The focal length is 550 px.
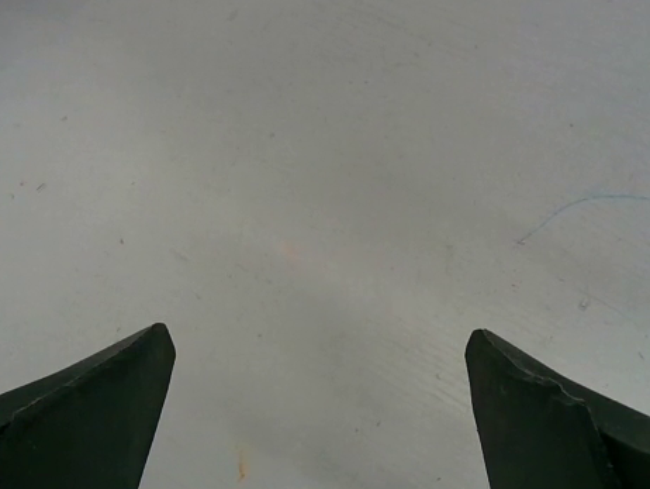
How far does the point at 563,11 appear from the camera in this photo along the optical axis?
11.73 inches

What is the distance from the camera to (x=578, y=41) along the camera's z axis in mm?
290

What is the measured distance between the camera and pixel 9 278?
12.05 inches

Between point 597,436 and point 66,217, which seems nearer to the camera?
point 597,436

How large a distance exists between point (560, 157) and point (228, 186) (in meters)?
0.170

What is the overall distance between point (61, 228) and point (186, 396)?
124mm

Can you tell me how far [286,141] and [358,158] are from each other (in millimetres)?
41

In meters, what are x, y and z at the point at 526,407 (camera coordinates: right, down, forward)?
(0.039, 0.031, 0.102)

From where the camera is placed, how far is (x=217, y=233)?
0.291m

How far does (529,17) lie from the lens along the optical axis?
11.84 inches

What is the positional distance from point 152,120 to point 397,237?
0.526 ft

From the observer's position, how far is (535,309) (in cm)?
24.6

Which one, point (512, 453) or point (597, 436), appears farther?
point (512, 453)

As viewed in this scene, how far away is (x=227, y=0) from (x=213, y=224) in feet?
0.484

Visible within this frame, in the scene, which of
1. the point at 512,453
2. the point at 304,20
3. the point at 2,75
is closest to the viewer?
the point at 512,453

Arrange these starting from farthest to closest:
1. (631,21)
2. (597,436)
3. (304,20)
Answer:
(304,20) → (631,21) → (597,436)

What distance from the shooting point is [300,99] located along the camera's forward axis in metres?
0.311

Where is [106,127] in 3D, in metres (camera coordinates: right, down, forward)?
(-0.128, -0.068, 0.330)

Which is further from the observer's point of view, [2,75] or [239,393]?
[2,75]

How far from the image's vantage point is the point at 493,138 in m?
0.280

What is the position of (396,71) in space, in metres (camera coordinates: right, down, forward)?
(0.039, -0.094, 0.305)

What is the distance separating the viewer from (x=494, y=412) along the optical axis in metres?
0.123

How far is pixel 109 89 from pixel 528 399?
31.6 centimetres
